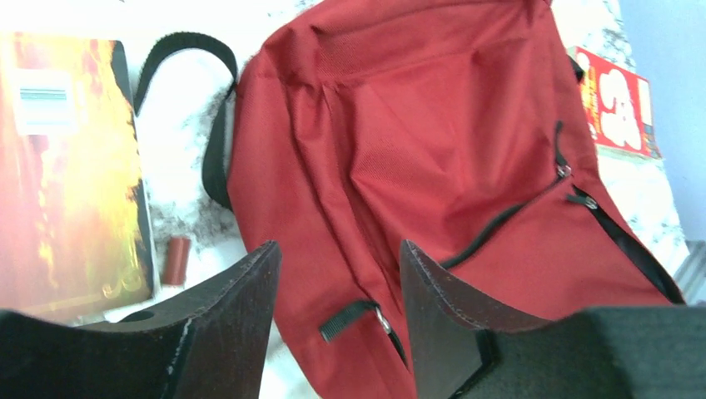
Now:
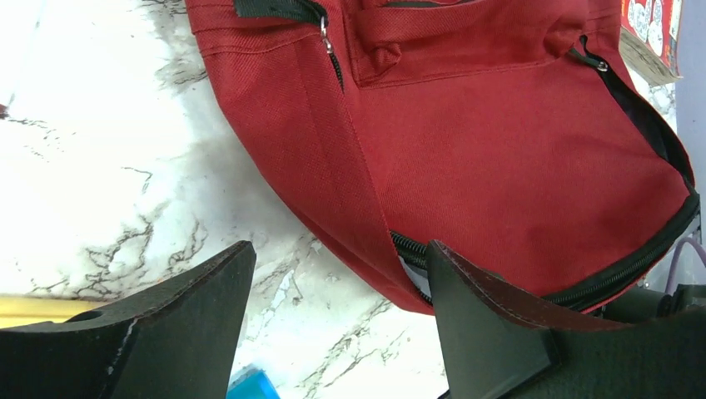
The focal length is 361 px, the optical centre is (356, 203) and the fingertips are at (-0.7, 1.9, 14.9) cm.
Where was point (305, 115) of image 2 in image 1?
[384, 393]
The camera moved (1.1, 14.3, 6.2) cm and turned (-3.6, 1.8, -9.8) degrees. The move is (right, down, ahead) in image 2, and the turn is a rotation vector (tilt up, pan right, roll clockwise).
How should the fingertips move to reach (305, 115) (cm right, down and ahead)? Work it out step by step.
Same point in image 1: (384, 393)
Lens distortion: small
Without the rotation = (384, 393) rotated by (3.6, -1.8, 9.8) degrees = (342, 366)
Parallax in y = 366 - 115 = 251 px
Pixels from centre = 366 - 203 = 163 px
Depth = (focal length · move down - pixels from centre · move ahead) / parallax = (361 · 14.3 - 163 · 6.2) / 251 = (5162.3 - 1010.6) / 251 = 4151.7 / 251 = 16.5 cm
Right of the camera = (x - centre x) · depth / focal length = (305 - 356) · 16.5 / 361 = -2.3 cm
Down from the camera = (y - centre y) · depth / focal length = (115 - 203) · 16.5 / 361 = -4.0 cm
Offset = (right, down, depth) - fingertips = (-2.3, -4.0, 16.5) - (-0.7, 1.9, 14.9) = (-1.6, -5.9, 1.6) cm
Between the fingers? no
